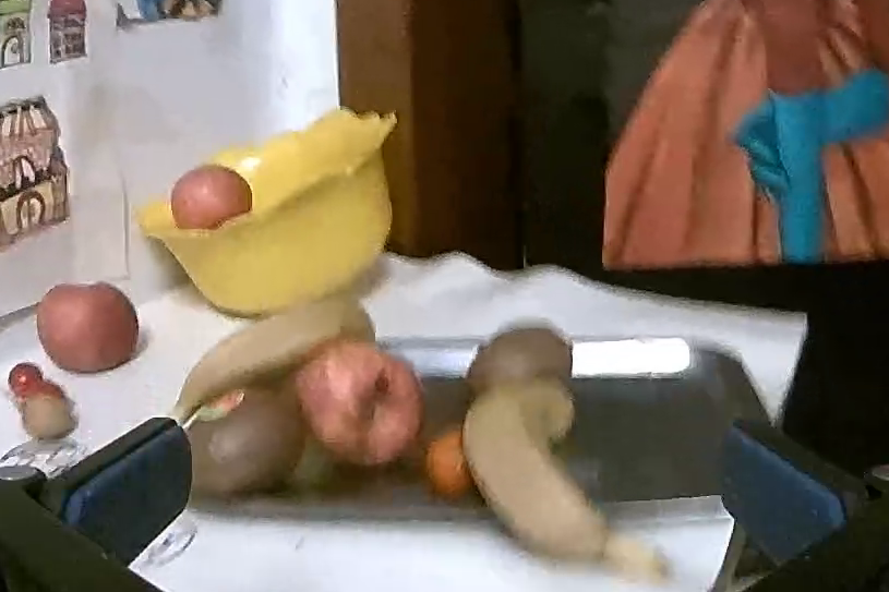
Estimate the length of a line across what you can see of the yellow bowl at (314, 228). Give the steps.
Actual size ≈ 16.9 cm
Opposite edges: (178, 260), (386, 182)
Size in the image = √((386 - 178)² + (260 - 182)²) = 222 px
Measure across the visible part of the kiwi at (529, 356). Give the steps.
Actual size ≈ 5.8 cm
Opposite edges: (470, 365), (571, 350)
Size in the image = √((571 - 470)² + (365 - 350)²) = 102 px
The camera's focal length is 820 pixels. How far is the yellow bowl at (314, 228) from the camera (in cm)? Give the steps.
Distance from the camera = focal length · actual size / size in the image = 820 · 16.9 / 222 = 62.4 cm
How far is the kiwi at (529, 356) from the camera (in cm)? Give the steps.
Distance from the camera = focal length · actual size / size in the image = 820 · 5.8 / 102 = 46.6 cm
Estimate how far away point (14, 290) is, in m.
0.54
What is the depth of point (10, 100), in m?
0.53
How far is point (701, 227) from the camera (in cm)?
100.7
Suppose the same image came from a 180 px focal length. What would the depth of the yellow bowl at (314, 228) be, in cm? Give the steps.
Distance from the camera = focal length · actual size / size in the image = 180 · 16.9 / 222 = 13.7 cm
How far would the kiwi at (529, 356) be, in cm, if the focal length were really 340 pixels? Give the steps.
Distance from the camera = focal length · actual size / size in the image = 340 · 5.8 / 102 = 19.3 cm
